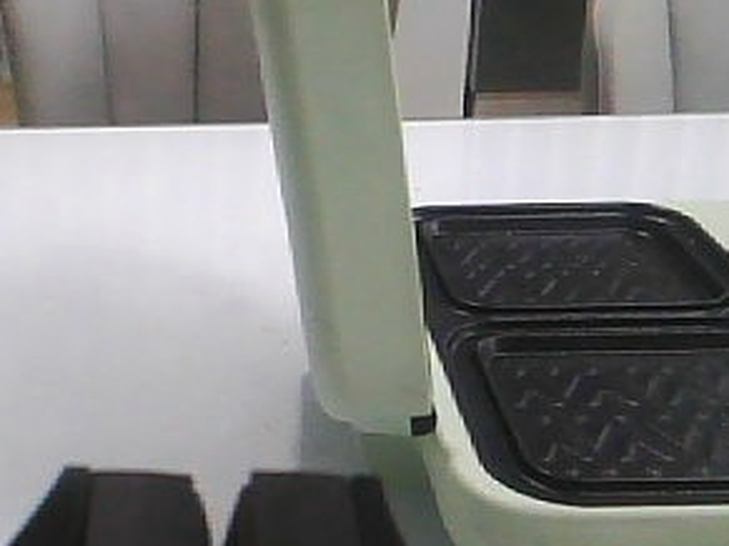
(1) From where this photo was taken, how far away is the spot at (534, 156)? Tell me briefly.
Solution: Close to 871 mm.
(2) From where this photo was taken, how far away is the spot at (607, 364)? Tell me briefly.
Solution: Close to 457 mm.
(3) From where this photo was taken, how far away is the spot at (452, 256)? Tell me briefly.
Solution: Close to 545 mm.
(4) From where this photo was taken, how far away is the spot at (447, 301)? Tell me briefly.
Solution: Close to 498 mm.
